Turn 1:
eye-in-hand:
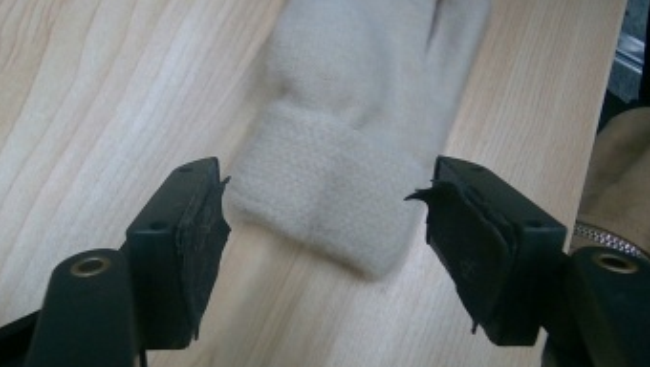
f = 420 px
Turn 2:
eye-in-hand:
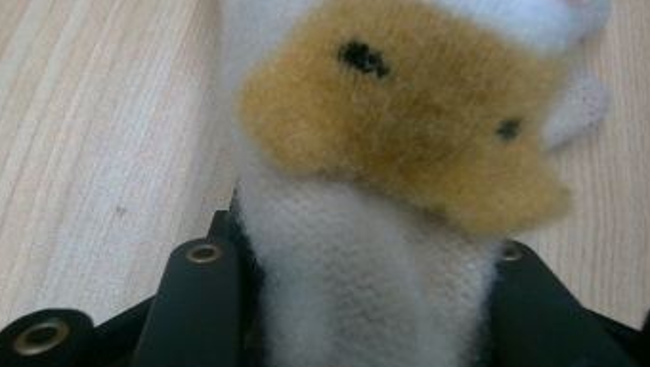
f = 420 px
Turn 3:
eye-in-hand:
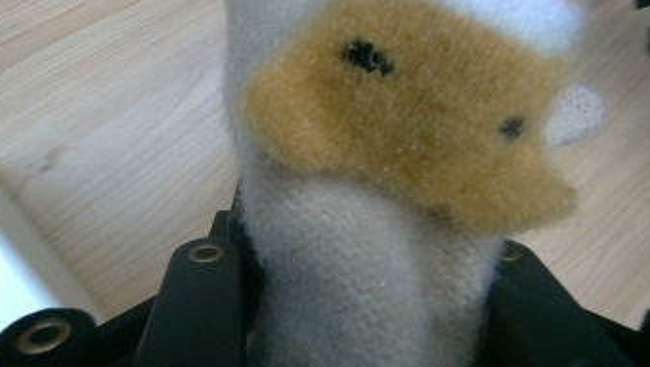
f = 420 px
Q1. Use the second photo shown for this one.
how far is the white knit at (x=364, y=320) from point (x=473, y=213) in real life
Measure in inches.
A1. About 1 inch

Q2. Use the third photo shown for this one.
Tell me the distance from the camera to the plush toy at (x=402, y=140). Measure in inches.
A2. About 3 inches

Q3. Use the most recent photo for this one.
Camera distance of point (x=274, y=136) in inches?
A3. About 3 inches

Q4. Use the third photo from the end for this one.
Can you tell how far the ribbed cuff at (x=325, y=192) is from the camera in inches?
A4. About 6 inches

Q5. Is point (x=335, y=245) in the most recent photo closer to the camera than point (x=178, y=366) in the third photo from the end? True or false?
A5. True

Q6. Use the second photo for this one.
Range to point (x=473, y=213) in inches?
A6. About 3 inches

